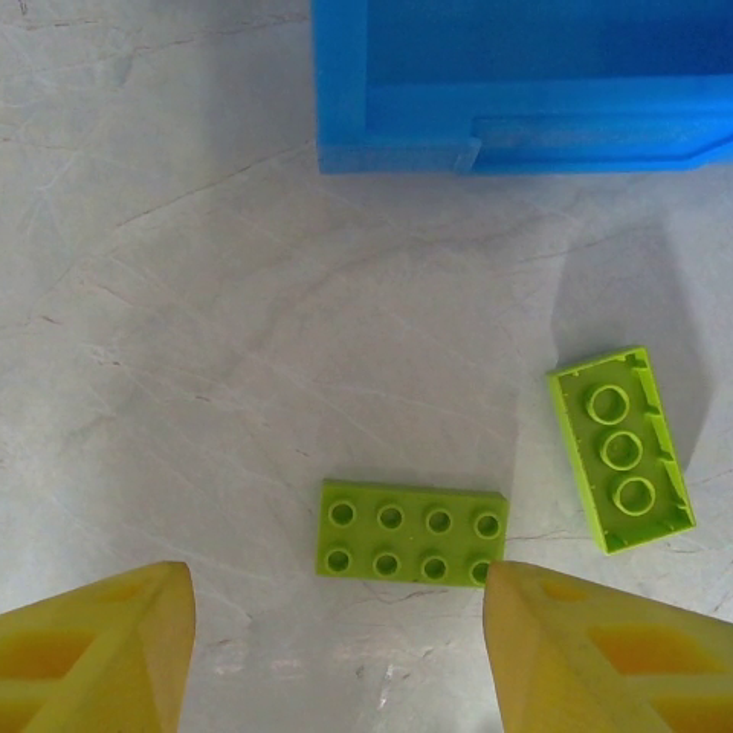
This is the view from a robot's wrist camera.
Q: Right or left: which way would the blue tray located at <642, 110> need to move to be horizontally centred in the frame?
A: left
Q: To bring the blue tray located at <642, 110> to the long green brick located at <381, 533>, is the motion to the right or to the left in the image?
A: left
Q: Going by the picture alone, is the blue tray located at <642, 110> up or down from the long green brick located at <381, 533>? One word.
A: up
